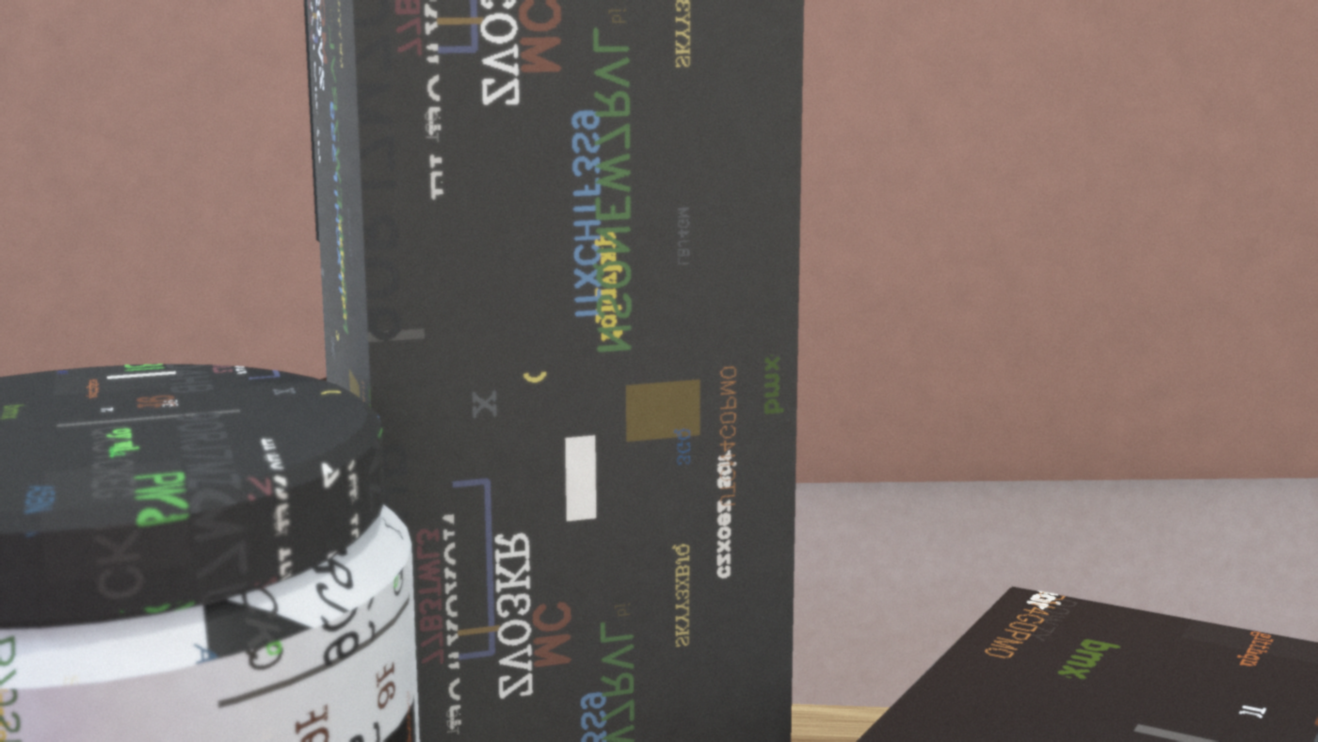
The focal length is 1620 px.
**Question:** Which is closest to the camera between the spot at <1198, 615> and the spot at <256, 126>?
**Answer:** The spot at <1198, 615>, I think.

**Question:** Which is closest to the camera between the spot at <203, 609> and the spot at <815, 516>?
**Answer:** The spot at <203, 609>, I think.

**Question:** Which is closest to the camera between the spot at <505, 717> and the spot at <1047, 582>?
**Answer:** The spot at <505, 717>, I think.

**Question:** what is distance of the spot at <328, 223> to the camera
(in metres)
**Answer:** Around 0.30 metres.

